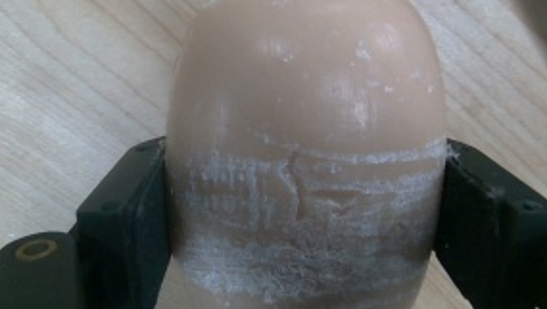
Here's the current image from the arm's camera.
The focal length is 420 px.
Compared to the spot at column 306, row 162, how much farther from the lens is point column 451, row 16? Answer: 42 mm more distance.
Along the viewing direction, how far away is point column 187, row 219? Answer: 76 mm.
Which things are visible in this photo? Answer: Rounded tan object, black gripper jaws, wood-grained surface
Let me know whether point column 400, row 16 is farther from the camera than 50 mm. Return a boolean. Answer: true
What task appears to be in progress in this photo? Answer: The gripper appears to be grasping a rounded tan object above or on a wood-grained surface.
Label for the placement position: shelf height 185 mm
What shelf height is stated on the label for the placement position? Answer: 185 mm
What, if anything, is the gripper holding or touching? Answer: A smooth, rounded tan object with whitish marks
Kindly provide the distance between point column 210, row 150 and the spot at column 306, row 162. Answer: Straight line: 16 mm.
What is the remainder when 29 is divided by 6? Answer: 5
